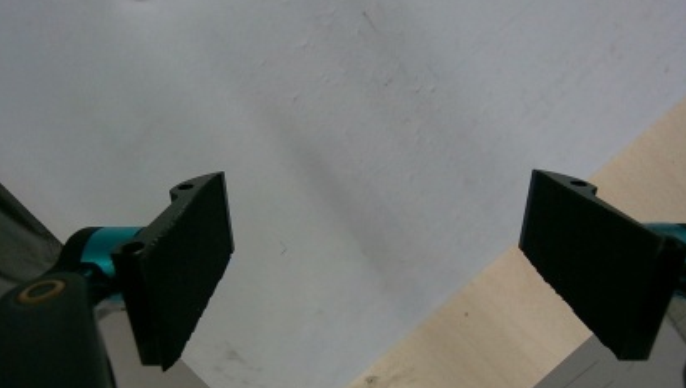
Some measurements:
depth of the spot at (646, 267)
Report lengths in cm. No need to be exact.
7 centimeters
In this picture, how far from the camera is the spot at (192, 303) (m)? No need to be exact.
0.08 meters
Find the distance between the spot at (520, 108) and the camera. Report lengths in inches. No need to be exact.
10 inches
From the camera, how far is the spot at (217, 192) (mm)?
94 millimeters
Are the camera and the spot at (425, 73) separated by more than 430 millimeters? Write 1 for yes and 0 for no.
0
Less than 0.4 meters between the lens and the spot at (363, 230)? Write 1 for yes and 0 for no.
1
